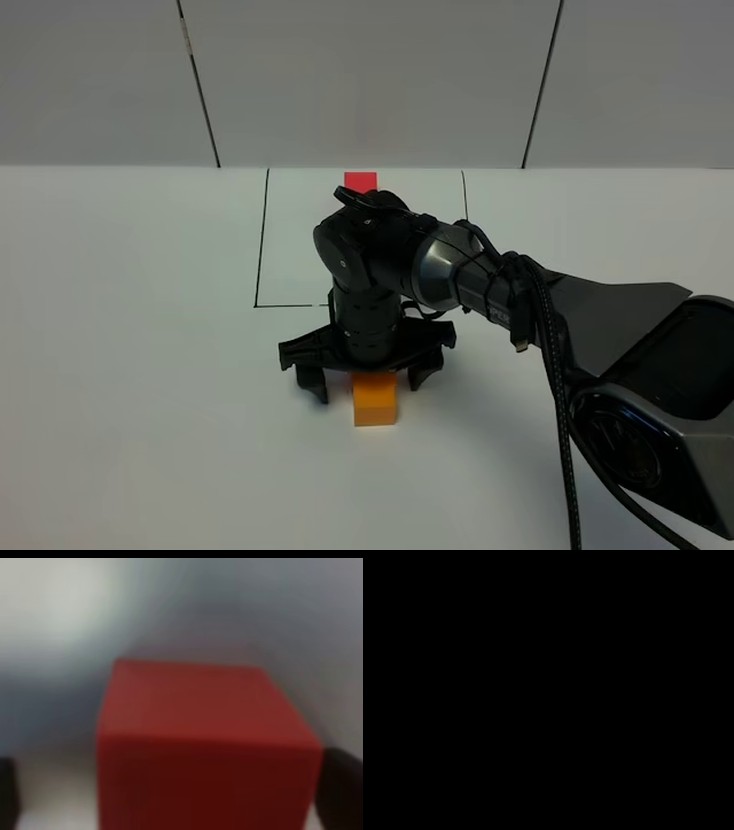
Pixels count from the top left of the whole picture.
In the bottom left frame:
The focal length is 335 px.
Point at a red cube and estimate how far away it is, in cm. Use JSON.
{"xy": [205, 743], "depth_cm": 7.2}
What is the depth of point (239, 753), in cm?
7.2
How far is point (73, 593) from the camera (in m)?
0.100
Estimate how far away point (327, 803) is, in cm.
10.0
